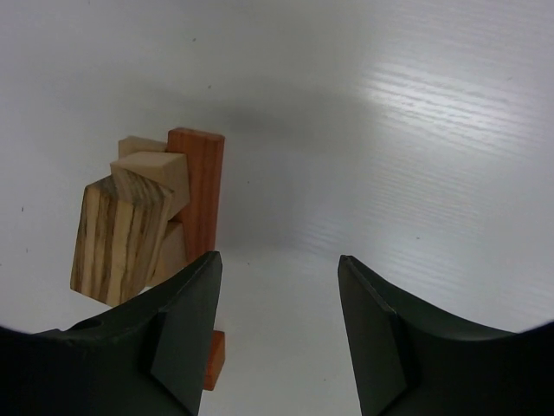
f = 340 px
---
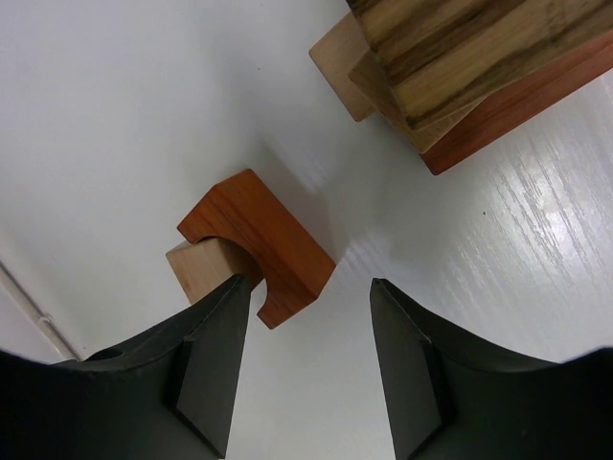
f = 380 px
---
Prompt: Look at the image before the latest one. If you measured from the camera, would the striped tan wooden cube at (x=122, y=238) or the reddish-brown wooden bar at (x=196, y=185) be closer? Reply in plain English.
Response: It's the striped tan wooden cube.

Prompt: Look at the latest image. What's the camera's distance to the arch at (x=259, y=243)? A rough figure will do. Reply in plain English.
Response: I'd say 15 cm.

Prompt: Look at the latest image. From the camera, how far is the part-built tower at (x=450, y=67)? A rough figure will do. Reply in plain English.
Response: The camera is 7 cm from the part-built tower at (x=450, y=67).

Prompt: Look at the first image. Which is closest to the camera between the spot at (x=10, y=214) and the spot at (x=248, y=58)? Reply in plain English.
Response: The spot at (x=248, y=58) sits closer.

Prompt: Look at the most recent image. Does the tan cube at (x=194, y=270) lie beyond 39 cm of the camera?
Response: no

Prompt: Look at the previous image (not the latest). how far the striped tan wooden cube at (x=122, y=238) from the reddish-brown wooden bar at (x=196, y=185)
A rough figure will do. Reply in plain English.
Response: They're about 6 cm apart.

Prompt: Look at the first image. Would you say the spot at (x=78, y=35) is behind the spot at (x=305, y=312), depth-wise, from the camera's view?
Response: no

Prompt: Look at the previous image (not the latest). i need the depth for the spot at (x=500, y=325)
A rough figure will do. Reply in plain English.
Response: About 23 cm from the camera.

